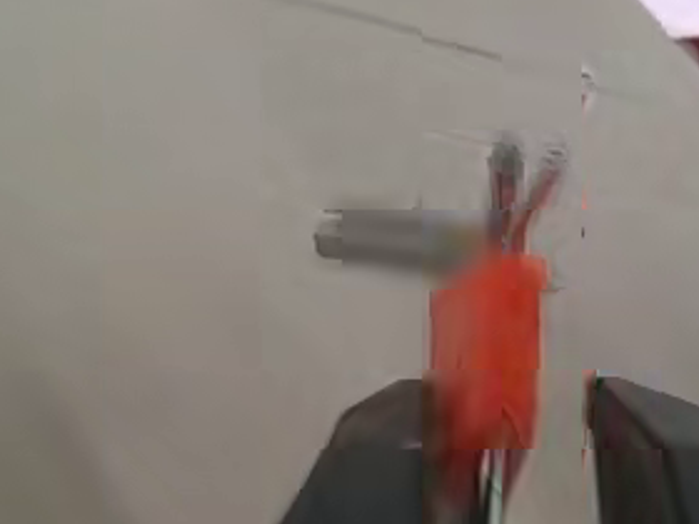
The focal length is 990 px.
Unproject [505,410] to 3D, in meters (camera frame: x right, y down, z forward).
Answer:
(0.015, 0.014, 0.094)

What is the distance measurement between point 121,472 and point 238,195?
3.18 inches

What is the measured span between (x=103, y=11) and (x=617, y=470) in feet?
0.599

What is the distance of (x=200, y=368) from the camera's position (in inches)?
6.55

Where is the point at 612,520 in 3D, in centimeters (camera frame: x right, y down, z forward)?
(2.3, 2.2, 8.2)

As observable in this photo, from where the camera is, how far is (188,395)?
0.160 metres

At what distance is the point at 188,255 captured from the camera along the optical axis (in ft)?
0.609

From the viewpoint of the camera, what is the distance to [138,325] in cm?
16.5

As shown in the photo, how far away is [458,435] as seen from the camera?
9.5 cm

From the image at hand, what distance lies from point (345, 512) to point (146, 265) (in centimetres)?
11.4

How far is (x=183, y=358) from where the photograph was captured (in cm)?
16.6

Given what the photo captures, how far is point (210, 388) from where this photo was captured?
0.164 m

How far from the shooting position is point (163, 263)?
180 mm

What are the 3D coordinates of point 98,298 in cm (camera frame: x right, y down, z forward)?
(-4.1, 0.6, 16.4)

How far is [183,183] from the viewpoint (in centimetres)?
20.1
